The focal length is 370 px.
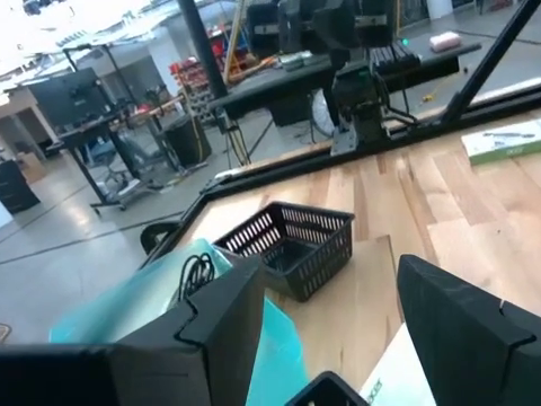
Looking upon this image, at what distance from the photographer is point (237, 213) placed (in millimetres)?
857

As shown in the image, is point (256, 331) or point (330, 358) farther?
point (330, 358)

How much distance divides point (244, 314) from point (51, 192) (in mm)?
6488

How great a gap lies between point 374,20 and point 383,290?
32.8cm

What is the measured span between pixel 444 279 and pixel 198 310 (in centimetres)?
5.6

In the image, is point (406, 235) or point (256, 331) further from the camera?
point (406, 235)

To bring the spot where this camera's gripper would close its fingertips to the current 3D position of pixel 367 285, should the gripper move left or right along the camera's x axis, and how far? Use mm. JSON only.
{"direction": "right", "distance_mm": 106}

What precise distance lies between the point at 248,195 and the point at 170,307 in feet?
1.454

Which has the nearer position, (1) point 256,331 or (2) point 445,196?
(1) point 256,331

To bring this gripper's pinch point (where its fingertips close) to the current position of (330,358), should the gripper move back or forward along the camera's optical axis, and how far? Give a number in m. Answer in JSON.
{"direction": "forward", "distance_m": 0.272}

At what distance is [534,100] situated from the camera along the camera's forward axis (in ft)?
2.463

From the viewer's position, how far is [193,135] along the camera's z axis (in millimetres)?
4871

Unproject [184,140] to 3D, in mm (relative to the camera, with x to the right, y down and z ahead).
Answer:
(-1108, -811, 4854)

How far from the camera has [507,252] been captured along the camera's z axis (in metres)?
0.413

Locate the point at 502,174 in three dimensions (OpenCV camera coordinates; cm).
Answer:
(38.2, -4.7, 57.1)

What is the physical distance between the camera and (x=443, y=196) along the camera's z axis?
1.895ft

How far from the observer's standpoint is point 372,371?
0.337m

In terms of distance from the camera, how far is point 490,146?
0.637 metres

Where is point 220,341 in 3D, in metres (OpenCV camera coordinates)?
(-0.009, 0.024, 0.064)

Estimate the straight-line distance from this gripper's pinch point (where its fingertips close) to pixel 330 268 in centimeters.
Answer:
39.1

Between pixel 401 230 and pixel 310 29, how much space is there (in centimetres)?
30.8

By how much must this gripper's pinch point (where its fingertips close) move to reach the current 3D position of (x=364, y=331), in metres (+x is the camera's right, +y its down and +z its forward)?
(0.086, 0.122, 0.287)

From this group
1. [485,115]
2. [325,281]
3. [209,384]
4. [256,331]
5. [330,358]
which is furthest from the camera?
[485,115]

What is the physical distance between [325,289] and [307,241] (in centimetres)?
13.2

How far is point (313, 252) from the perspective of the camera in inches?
18.08

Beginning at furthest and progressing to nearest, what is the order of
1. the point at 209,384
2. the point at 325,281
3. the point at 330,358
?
the point at 325,281
the point at 330,358
the point at 209,384

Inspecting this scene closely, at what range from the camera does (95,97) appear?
14.462 ft
